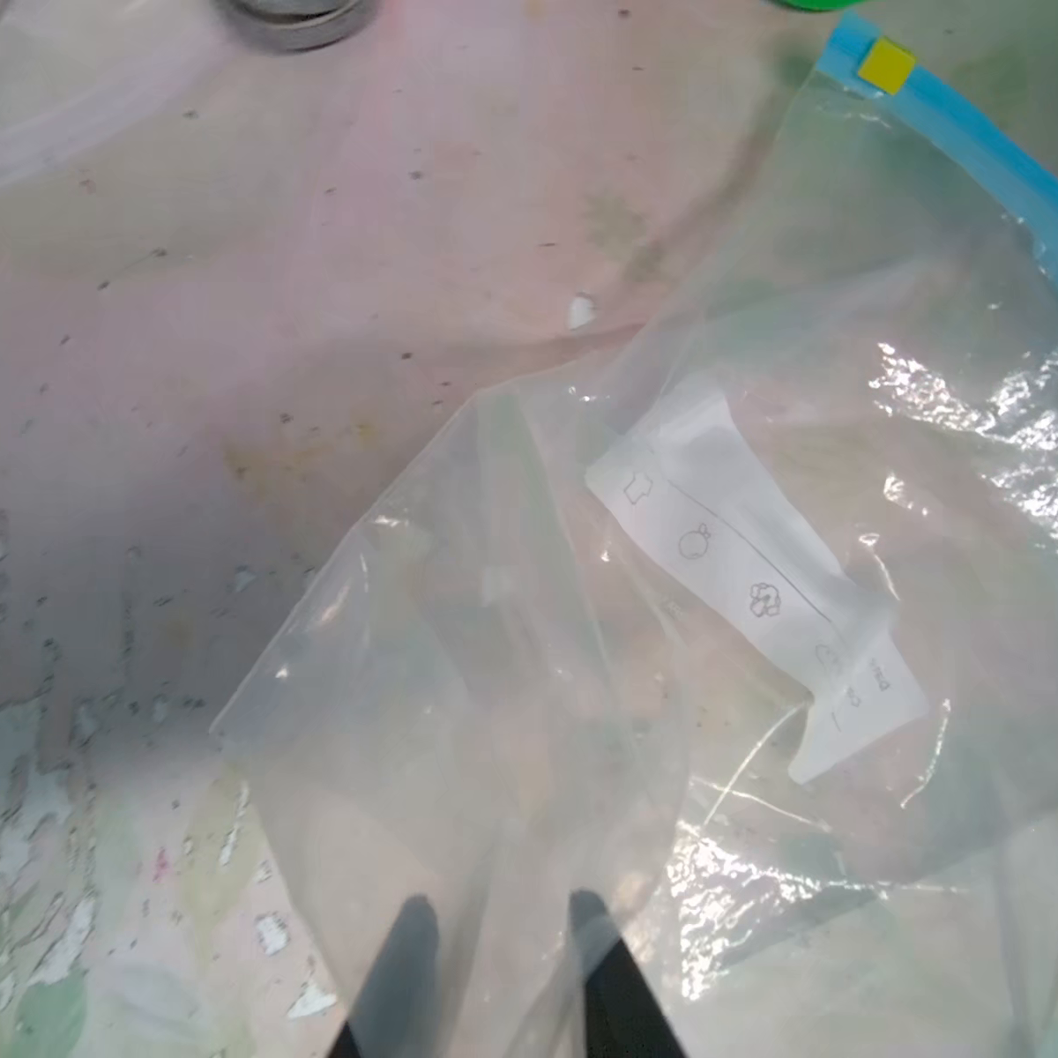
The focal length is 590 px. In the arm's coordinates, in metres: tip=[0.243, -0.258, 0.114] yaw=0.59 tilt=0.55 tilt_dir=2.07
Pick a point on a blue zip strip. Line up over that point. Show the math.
Blue zip strip: at (927, 104)
Spot straight below the gripper: (483, 755)
Error right in the image: about 0.138 m
Error up in the image: about 0.194 m
Image right, in the arm's axes = (cos(yaw), sin(yaw)) = (cos(0.59), sin(0.59)) = (0.831, 0.556)
Image up, in the arm's axes = (-sin(yaw), cos(yaw)) = (-0.556, 0.831)
Move = error right * image right + error up * image up = 0.138 * (0.831, 0.556) + 0.194 * (-0.556, 0.831) = (0.007, 0.238) m
Goal = tip + move = (0.243, -0.258) + (0.007, 0.238) = (0.250, -0.020) m
Distance to move = sqrt(0.007^2 + 0.238^2) = 0.238 m
Lined up before moving (within 0.02 m)? 0.238 >= 0.02, so no
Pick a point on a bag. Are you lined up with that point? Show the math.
Bag: at (810, 622)
Spot straight below the gripper: (483, 755)
Error right in the image: about 0.103 m
Error up in the image: about 0.041 m
Image right, in the arm's axes = (cos(yaw), sin(yaw)) = (cos(0.59), sin(0.59)) = (0.831, 0.556)
Image up, in the arm's axes = (-sin(yaw), cos(yaw)) = (-0.556, 0.831)
Move = error right * image right + error up * image up = 0.103 * (0.831, 0.556) + 0.041 * (-0.556, 0.831) = (0.063, 0.091) m
Goal = tip + move = (0.243, -0.258) + (0.063, 0.091) = (0.306, -0.167) m
Distance to move = sqrt(0.063^2 + 0.091^2) = 0.111 m
Lined up (within 0.02 m)? 0.111 >= 0.02, so no
